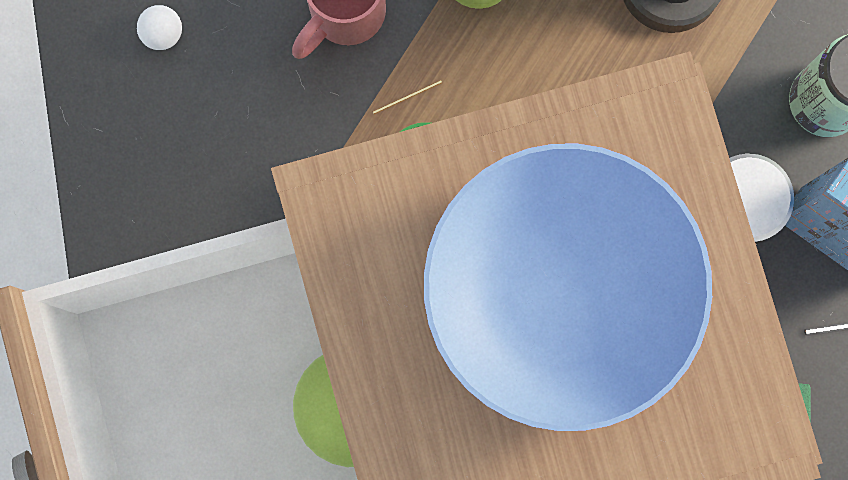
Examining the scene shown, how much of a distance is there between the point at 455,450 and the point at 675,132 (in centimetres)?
22.7

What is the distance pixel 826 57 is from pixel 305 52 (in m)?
0.447

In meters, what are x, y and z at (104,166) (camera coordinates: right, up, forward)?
(-0.287, 0.066, 1.494)

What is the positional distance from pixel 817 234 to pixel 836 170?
0.116 metres

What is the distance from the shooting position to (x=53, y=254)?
234.1cm

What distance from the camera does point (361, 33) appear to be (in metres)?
1.472

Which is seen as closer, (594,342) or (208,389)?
(594,342)

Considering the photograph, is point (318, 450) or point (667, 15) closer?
point (318, 450)

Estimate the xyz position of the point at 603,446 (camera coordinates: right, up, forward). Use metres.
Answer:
(0.104, -0.119, 0.961)

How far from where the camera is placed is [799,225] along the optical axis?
4.764 feet

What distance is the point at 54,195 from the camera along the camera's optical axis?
2.350m

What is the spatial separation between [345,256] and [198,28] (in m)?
0.593

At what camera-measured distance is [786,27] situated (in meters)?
1.507

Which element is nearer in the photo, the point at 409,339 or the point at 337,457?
the point at 409,339

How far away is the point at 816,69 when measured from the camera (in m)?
1.389

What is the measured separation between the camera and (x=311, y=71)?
1.503 meters

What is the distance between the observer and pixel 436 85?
1.498 m
